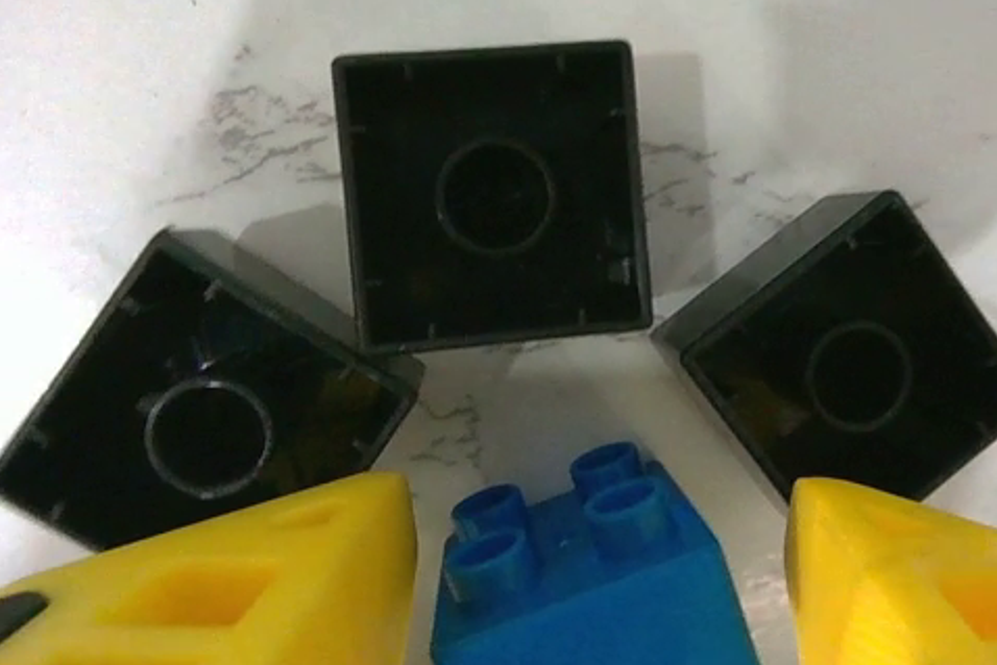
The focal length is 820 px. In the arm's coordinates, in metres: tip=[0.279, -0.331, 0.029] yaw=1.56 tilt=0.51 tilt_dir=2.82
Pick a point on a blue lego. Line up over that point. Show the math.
Blue lego: pixel (597, 611)
Spot straight below the gripper: (601, 517)
Offset right in the image ≈ -0.002 m
Offset up in the image ≈ -0.005 m
Image right, in the arm's axes = (cos(yaw), sin(yaw)) = (cos(1.56), sin(1.56)) = (0.011, 1.000)
Image up, in the arm's axes = (-sin(yaw), cos(yaw)) = (-1.000, 0.011)
Move = offset right × image right + offset up × image up = -0.002 × (0.011, 1.000) + (-0.005) × (-1.000, 0.011) = (0.005, -0.002) m
Goal = tip + move = (0.279, -0.331) + (0.005, -0.002) = (0.284, -0.333) m
Distance to move = √(0.005² + (-0.002)²) = 0.005 m
Lined up before the move (within 0.02 m)? 0.005 < 0.02, so yes
